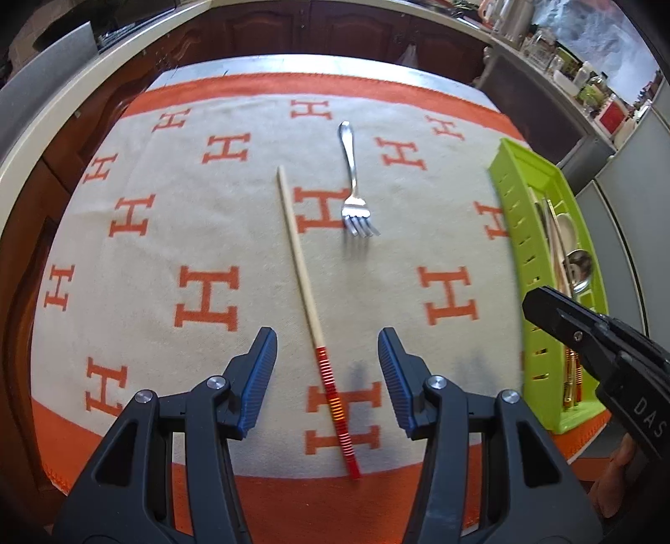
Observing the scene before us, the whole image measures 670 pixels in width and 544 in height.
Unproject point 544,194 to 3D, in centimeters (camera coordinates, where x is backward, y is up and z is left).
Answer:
(-26.9, 10.1, -31.6)

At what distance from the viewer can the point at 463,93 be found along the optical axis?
15.30 inches

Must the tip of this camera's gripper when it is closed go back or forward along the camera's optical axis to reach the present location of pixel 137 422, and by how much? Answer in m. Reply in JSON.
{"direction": "back", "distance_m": 0.080}

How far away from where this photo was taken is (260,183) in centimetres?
21.7

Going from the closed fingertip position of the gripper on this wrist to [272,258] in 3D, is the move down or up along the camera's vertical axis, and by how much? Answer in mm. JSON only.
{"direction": "up", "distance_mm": 38}

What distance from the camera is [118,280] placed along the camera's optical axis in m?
0.163

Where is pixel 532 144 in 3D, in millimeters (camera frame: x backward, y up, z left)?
(-623, 418, -716)

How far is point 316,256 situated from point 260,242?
45 millimetres

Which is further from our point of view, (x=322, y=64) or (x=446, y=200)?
(x=322, y=64)

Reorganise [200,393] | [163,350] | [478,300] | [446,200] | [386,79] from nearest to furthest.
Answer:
[200,393] → [163,350] → [478,300] → [446,200] → [386,79]

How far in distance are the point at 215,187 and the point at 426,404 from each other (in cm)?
22.6

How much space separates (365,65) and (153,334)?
1.679ft

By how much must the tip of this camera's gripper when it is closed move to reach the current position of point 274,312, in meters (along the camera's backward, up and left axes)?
(-0.041, 0.002, 0.037)

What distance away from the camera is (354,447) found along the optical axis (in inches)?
5.42

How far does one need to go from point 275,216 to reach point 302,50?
867 millimetres

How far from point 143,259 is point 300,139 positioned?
0.192 metres

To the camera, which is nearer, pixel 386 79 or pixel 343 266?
pixel 343 266

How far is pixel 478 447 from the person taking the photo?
0.455 feet

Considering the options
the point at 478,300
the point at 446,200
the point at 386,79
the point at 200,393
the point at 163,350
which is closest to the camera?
the point at 200,393

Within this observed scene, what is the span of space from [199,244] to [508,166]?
32.4cm

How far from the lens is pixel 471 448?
0.456 ft

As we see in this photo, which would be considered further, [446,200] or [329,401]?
[446,200]

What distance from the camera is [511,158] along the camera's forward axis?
0.219 m

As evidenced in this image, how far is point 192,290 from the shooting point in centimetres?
17.0

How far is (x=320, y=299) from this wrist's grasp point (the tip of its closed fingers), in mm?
50

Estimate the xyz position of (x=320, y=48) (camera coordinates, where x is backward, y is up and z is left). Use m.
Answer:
(-0.688, 0.772, 0.029)

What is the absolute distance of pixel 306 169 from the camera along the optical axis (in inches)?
9.05
